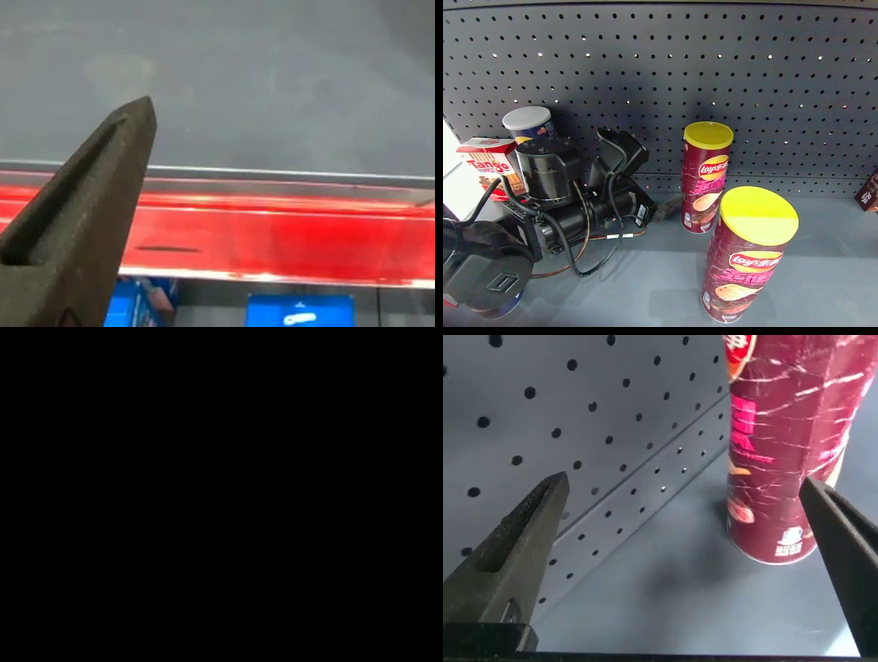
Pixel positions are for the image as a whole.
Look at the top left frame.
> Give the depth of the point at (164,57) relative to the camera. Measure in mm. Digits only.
252
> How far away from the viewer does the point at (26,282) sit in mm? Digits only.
80
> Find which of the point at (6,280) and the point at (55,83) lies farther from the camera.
point at (55,83)
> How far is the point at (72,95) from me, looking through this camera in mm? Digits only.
244
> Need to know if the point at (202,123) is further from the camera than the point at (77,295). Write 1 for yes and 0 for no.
1
